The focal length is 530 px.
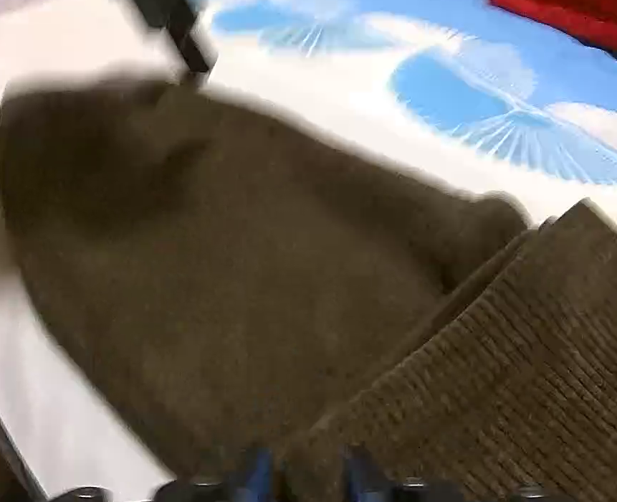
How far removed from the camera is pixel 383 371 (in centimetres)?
21.2

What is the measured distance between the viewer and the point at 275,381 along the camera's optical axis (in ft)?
0.732

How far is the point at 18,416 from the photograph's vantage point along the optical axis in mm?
227

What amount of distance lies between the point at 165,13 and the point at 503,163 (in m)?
0.302

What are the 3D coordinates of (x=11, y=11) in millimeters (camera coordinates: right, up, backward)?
(-510, 439, -765)

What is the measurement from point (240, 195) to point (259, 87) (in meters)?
0.233

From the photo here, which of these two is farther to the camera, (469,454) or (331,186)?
(331,186)

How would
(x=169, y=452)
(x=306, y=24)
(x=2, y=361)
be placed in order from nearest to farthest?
(x=169, y=452)
(x=2, y=361)
(x=306, y=24)

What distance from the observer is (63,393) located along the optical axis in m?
0.238

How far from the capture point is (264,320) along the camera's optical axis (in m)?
0.246

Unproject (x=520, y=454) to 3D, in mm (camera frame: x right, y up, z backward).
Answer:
(82, -76, -184)

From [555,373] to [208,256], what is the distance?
0.180m

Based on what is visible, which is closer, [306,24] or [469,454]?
[469,454]

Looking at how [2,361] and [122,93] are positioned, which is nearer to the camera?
[2,361]

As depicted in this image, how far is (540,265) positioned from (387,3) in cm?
68.4

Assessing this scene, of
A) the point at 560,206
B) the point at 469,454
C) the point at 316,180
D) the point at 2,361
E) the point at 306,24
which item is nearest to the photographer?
the point at 469,454

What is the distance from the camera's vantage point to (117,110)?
0.341 metres

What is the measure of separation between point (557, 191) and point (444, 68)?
0.246 metres

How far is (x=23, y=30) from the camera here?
0.669 metres

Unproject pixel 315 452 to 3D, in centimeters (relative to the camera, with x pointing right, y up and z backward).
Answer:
(0.2, -6.7, -17.1)

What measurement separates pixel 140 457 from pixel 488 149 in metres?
0.374

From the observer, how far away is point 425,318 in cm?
23.0

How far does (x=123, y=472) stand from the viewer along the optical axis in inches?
8.25
